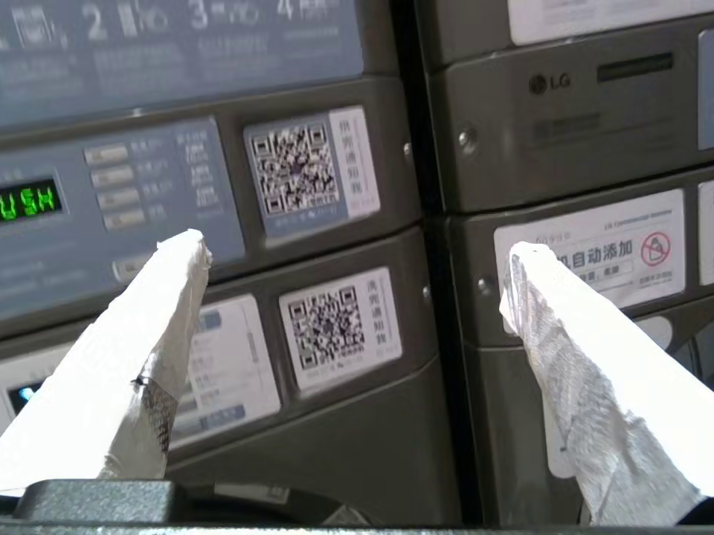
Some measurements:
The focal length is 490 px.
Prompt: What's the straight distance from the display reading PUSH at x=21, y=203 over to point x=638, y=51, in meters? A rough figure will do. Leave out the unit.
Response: 0.50

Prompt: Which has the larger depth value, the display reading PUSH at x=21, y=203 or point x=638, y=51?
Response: point x=638, y=51

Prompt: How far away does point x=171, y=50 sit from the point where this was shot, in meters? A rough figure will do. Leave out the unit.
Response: 0.34

